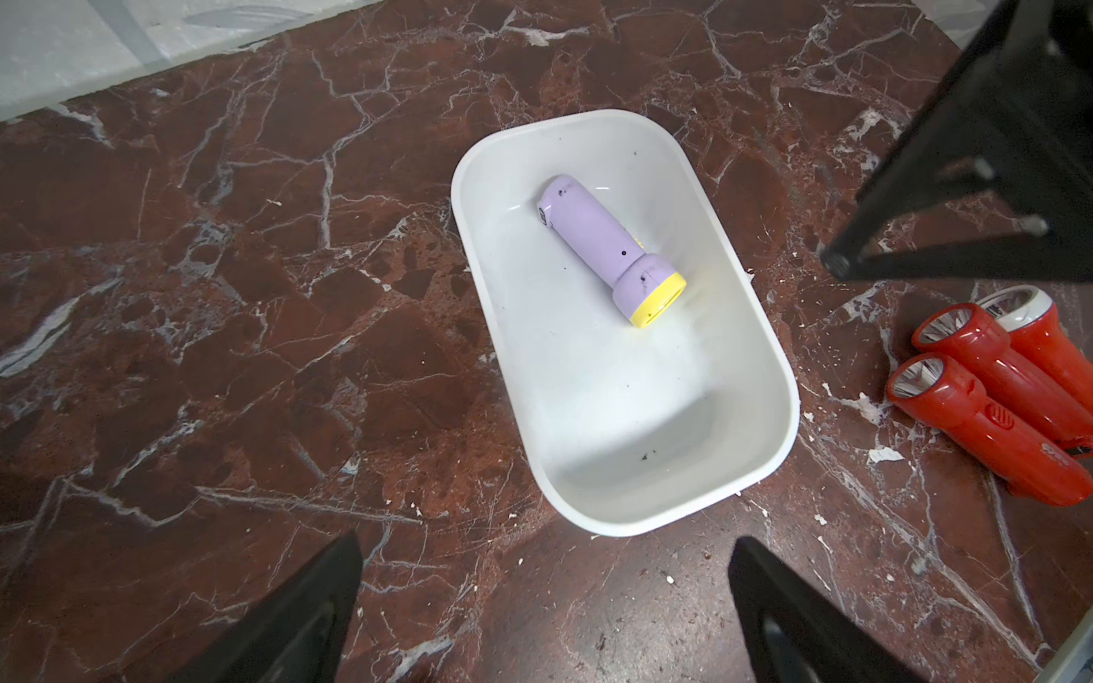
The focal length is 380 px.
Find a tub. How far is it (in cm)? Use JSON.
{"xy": [604, 399], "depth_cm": 27.8}
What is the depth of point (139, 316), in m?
0.265
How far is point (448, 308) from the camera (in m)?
0.289
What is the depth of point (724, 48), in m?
0.398
